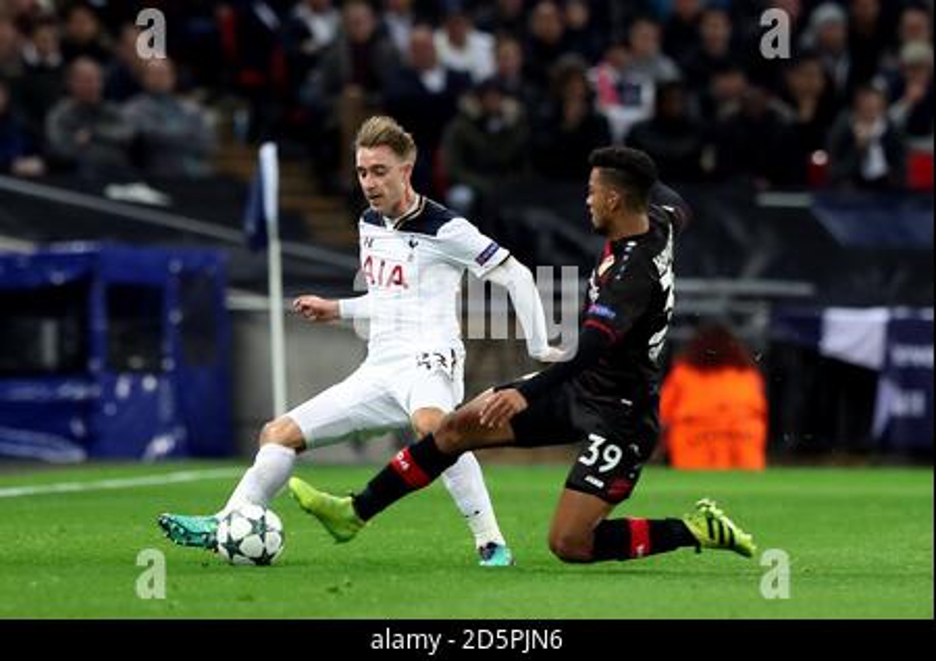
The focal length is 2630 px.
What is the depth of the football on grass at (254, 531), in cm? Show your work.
Edges: (216, 535), (284, 535)
Real size ≈ 32.8 cm
Size in pixels = 284 − 216 = 68 px
Distance from the camera = focal length × real size ÷ size in pixels = 2630 × 32.8 ÷ 68 = 1268.6 cm
